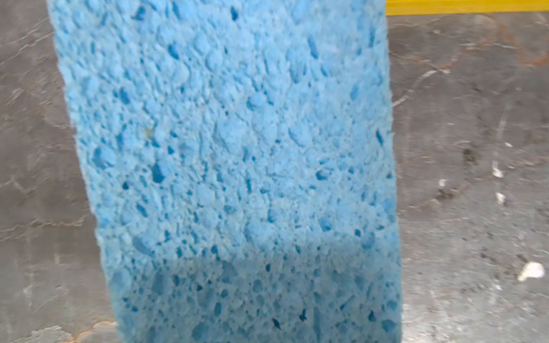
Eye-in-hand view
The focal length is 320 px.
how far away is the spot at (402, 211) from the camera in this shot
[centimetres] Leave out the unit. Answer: 17.2
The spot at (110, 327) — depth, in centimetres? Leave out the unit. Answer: 18.1
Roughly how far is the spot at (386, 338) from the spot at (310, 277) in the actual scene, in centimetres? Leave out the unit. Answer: 2.6
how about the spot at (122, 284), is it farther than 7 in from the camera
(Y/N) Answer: N
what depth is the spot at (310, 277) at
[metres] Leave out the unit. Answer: 0.078
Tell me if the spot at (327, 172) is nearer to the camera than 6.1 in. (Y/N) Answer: Y
